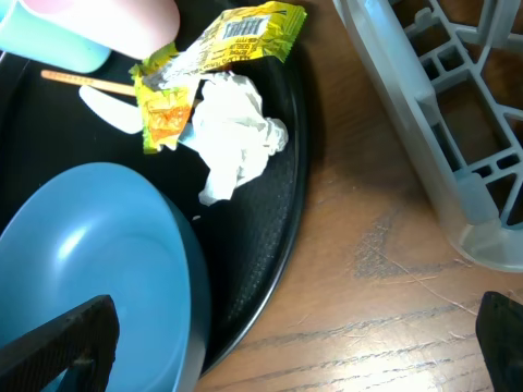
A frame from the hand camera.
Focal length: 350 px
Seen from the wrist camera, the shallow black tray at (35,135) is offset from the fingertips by 248 mm left.
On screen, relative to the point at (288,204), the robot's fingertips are lower.
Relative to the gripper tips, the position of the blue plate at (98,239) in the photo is higher.
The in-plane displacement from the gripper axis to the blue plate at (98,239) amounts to 158 mm left and 76 mm down.
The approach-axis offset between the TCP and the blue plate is 165 mm.
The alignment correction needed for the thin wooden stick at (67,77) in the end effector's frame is 209 mm left and 36 mm up.
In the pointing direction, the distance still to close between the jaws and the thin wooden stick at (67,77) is 256 mm.
